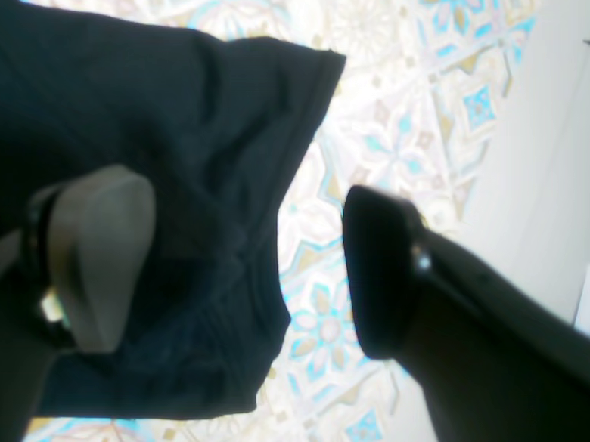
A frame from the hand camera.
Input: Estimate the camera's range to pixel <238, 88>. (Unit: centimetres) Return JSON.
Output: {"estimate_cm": 23.5}
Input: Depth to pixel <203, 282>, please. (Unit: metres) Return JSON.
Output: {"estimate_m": 0.233}
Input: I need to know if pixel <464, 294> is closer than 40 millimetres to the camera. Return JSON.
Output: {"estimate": false}
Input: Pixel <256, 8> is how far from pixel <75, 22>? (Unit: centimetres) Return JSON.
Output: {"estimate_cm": 10.3}
